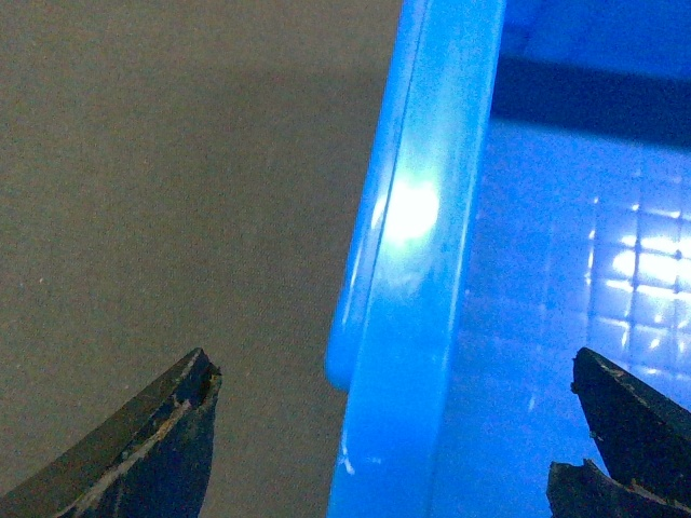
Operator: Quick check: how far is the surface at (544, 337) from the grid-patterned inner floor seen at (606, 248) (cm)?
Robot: 6.1 centimetres
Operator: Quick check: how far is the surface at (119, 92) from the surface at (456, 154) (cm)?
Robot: 28.0 centimetres
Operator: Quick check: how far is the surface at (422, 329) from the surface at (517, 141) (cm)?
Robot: 21.2 centimetres
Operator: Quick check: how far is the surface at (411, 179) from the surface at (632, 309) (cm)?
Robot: 20.3 centimetres
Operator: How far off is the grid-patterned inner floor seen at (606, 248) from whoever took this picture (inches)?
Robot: 9.2 inches
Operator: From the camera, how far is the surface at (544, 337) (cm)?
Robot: 22.3 centimetres
